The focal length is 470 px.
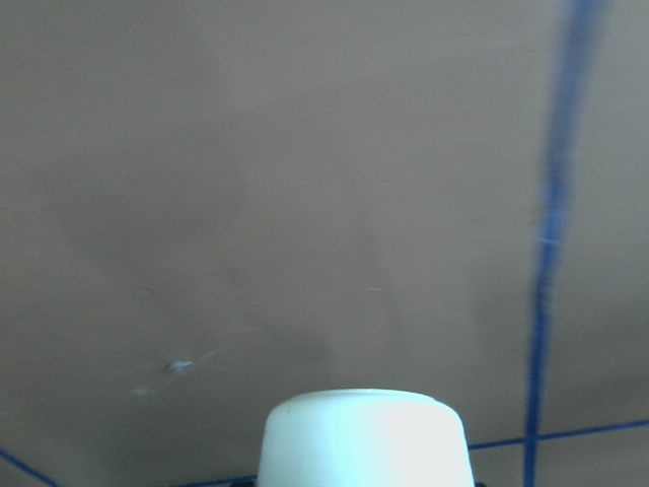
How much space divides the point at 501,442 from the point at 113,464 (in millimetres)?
307

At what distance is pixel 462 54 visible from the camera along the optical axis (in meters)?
0.164

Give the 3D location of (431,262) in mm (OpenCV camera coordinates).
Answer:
(53, 8, 234)

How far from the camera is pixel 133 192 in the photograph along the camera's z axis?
0.659 ft

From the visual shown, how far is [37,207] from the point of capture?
205mm

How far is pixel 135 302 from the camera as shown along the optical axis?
248 millimetres

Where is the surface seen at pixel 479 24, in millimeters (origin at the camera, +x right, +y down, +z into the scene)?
(51, -74, 157)

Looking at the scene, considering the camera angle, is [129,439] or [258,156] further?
[129,439]

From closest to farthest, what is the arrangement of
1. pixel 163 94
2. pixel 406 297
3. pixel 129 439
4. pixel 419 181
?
pixel 163 94 < pixel 419 181 < pixel 406 297 < pixel 129 439

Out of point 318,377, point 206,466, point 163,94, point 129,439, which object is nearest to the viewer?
point 163,94

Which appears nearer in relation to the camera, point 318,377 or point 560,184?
point 560,184

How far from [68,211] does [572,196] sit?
0.729ft

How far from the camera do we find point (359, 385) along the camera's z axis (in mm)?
307

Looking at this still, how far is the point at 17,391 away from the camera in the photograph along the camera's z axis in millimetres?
302

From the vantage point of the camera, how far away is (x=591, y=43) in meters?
0.162

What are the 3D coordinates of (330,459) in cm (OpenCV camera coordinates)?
(0.2, 6.5, 14.3)

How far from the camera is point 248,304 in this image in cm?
25.2

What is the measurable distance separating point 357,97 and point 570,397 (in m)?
0.270

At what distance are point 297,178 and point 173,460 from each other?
285 mm

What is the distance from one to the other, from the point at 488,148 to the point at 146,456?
1.107ft

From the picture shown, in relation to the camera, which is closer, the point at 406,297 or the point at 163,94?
the point at 163,94

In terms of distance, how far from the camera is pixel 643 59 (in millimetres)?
166

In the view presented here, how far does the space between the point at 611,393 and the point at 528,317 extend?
118 millimetres
